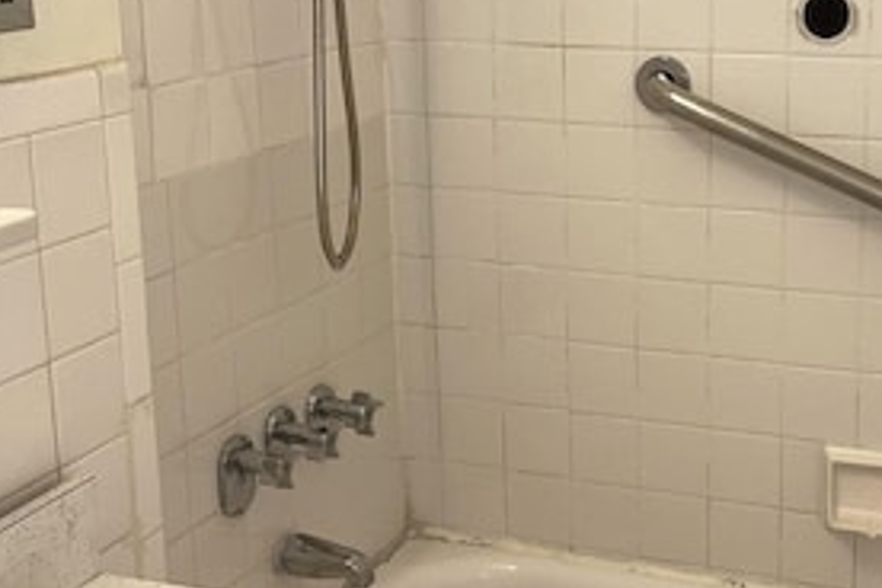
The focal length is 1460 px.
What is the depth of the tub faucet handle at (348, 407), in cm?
184.0
